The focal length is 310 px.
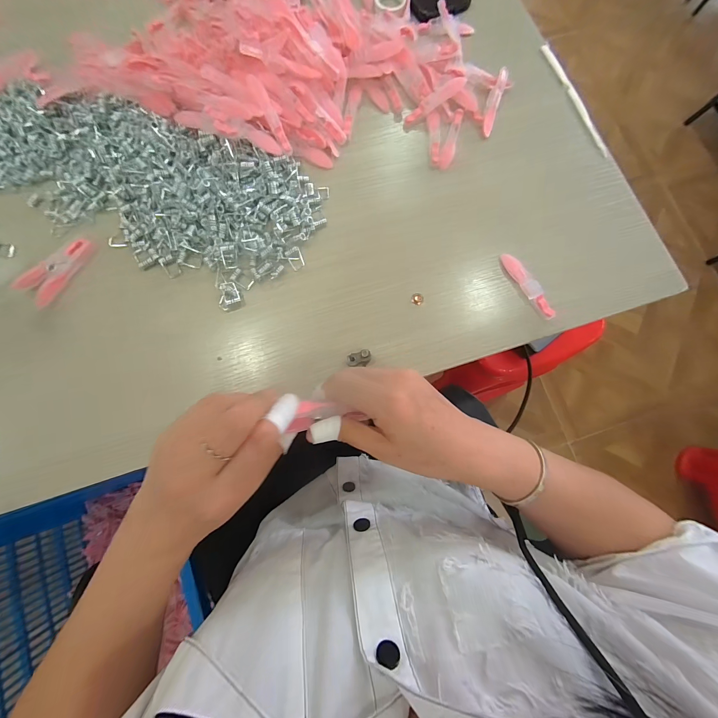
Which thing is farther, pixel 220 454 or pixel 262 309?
pixel 262 309

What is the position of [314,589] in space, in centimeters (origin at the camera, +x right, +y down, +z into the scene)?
(-3.2, 16.3, 21.7)

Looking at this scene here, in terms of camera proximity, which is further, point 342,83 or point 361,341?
point 342,83

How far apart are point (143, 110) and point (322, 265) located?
0.244 meters

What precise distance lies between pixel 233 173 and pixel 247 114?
0.189ft

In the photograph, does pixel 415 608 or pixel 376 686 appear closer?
pixel 376 686

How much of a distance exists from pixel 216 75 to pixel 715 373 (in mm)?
1497

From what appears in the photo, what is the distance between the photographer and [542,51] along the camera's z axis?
0.372 meters

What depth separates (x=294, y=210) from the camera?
31.5 cm

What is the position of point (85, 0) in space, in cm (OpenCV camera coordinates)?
(-33.3, -43.7, 37.4)

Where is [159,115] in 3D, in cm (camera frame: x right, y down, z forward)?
(-20.6, -25.1, 31.7)

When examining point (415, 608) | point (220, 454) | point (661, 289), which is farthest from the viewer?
point (661, 289)

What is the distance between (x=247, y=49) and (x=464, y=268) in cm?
30.6

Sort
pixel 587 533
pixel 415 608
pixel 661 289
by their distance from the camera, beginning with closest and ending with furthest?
1. pixel 415 608
2. pixel 587 533
3. pixel 661 289

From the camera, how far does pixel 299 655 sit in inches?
7.45

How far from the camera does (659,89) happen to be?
1255 mm

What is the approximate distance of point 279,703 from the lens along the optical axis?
171 millimetres

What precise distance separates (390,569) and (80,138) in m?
0.503

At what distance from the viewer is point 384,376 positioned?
0.211m

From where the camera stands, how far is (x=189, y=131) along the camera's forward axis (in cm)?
31.5

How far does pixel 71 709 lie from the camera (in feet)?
0.672

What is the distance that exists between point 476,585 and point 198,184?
412mm

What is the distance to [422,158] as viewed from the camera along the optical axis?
337mm
